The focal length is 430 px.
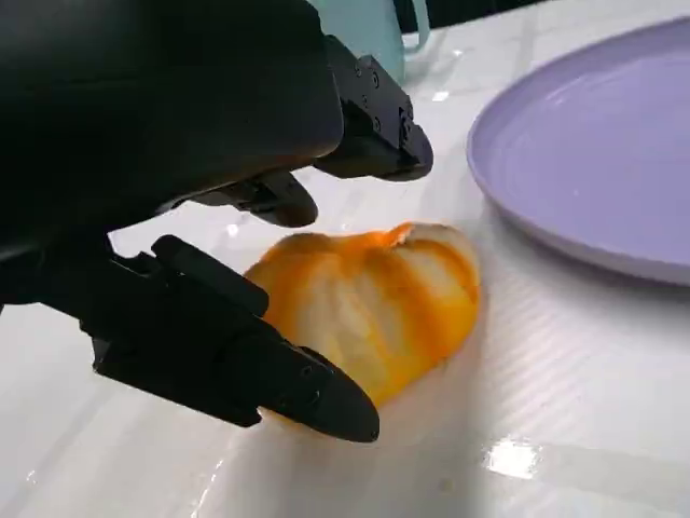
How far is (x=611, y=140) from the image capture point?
21.7 cm

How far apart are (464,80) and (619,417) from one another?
30.7 cm

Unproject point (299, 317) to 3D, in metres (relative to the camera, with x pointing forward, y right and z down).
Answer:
(0.138, -0.017, 0.019)

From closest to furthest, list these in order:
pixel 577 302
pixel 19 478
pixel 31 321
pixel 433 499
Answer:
pixel 433 499, pixel 577 302, pixel 19 478, pixel 31 321

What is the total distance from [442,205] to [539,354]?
0.359ft

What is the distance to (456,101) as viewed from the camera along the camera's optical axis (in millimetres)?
332

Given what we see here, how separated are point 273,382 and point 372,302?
5.5 cm

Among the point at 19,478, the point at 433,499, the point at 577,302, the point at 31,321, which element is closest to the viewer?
the point at 433,499

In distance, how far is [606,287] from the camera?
15.9 cm

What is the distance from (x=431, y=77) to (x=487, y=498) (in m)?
0.36

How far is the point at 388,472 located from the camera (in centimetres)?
14.0

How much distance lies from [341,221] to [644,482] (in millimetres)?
193

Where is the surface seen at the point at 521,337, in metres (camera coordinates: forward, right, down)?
(0.158, 0.064, 0.029)

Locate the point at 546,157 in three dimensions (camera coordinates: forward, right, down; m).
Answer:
(0.226, 0.104, -0.056)

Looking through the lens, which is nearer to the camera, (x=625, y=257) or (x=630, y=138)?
(x=625, y=257)

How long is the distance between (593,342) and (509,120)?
146 mm

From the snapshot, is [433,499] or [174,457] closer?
[433,499]

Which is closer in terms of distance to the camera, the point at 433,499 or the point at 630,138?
the point at 433,499

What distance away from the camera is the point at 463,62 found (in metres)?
0.39

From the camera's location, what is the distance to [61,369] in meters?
0.26

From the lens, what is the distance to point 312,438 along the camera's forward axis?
0.16 m

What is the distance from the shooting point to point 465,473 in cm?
13.1

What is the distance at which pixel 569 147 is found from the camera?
0.739 feet
